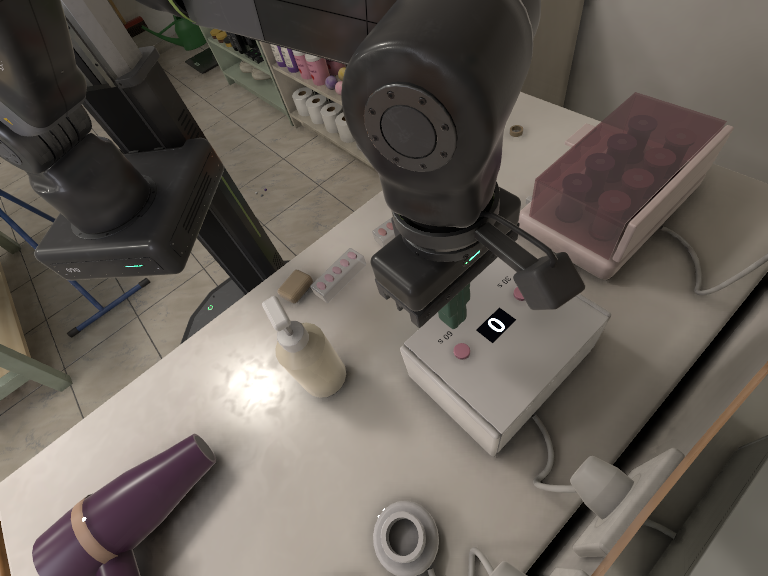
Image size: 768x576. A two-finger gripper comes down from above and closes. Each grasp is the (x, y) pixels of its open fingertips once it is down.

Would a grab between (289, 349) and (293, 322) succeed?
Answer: No

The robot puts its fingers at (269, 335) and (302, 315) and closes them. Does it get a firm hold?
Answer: Yes

